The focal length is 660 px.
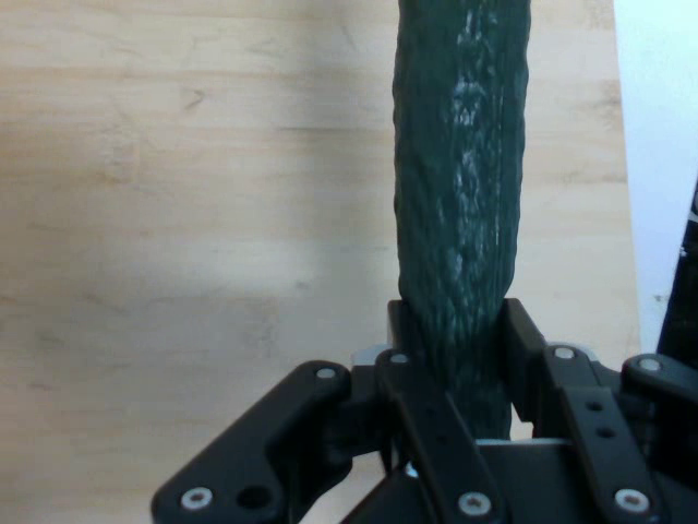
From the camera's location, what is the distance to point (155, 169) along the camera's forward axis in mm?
272

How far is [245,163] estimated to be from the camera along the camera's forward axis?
10.92 inches

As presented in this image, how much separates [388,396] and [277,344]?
0.142 meters

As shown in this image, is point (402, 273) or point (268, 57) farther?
point (268, 57)

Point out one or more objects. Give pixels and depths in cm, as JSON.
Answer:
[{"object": "board", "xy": [185, 218], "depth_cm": 27.1}, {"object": "cucumber", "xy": [464, 209], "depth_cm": 17.1}]

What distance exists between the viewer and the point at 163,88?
277 millimetres

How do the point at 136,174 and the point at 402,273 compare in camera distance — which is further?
the point at 136,174

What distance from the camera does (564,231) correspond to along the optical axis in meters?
0.293

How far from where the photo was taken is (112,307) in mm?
262

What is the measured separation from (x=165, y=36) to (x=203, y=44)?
0.016m

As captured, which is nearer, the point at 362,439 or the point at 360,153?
the point at 362,439

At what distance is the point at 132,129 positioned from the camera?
0.895 feet

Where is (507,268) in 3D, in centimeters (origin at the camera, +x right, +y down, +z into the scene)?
(4.3, 0.2, 18.0)

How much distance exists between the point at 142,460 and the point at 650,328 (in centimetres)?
22.5

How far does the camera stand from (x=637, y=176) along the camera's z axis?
306 millimetres

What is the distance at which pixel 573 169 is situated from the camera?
297mm

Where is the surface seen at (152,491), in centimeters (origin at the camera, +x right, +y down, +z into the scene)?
(-7.6, 8.9, 25.6)

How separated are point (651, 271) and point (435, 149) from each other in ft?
0.583
